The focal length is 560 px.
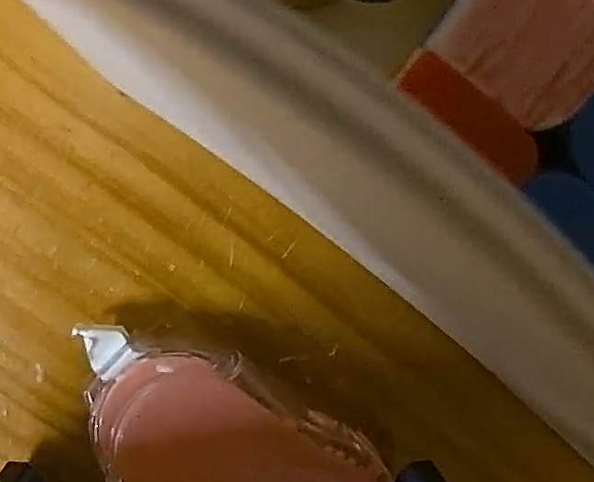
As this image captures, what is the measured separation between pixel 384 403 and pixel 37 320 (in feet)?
0.240

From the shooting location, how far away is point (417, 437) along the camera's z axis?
117 millimetres

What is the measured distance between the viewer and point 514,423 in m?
0.124

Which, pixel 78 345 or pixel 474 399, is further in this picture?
pixel 474 399

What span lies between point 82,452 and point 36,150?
60 millimetres

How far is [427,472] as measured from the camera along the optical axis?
10.1cm

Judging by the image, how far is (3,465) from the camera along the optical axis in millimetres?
96

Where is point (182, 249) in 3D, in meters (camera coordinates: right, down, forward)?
(-0.021, 0.001, 0.104)

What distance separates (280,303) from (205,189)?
2.6 centimetres

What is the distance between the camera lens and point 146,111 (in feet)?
0.334

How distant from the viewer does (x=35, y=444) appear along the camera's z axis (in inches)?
3.85

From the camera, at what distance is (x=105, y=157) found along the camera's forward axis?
100 millimetres

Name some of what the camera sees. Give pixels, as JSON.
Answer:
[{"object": "white bin", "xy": [306, 78]}]

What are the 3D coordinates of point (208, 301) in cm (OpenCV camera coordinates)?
(-1.7, 1.1, 10.6)

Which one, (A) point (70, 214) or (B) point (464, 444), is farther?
(B) point (464, 444)

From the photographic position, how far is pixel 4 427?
96 millimetres

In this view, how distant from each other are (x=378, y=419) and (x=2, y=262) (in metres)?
0.083
